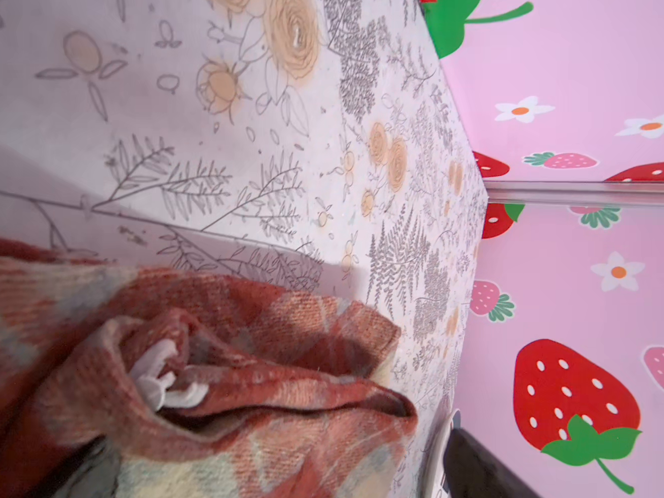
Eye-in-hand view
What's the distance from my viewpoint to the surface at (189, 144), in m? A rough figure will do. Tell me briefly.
The surface at (189, 144) appears at a camera distance of 0.11 m.

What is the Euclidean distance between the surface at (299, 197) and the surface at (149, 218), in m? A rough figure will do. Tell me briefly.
Measured point to point, the surface at (299, 197) and the surface at (149, 218) are 0.08 m apart.

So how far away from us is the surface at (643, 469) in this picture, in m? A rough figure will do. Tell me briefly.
From where the picture was taken, the surface at (643, 469) is about 0.59 m away.

